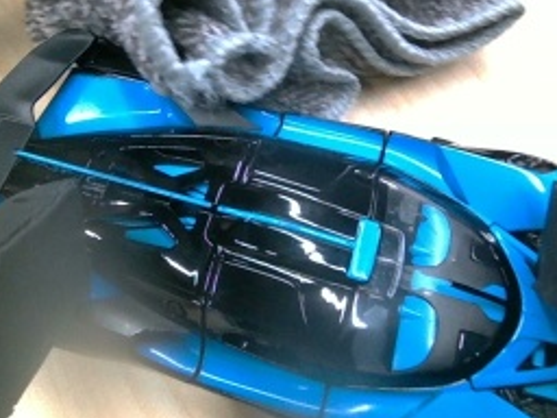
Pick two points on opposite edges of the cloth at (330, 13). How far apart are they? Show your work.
True span ≈ 12.9 cm
Endpoints: (27, 13), (521, 13)
Span in the image = 521 - 27 = 494 px
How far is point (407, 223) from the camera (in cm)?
9.7
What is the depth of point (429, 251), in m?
0.096
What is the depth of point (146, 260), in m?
0.093
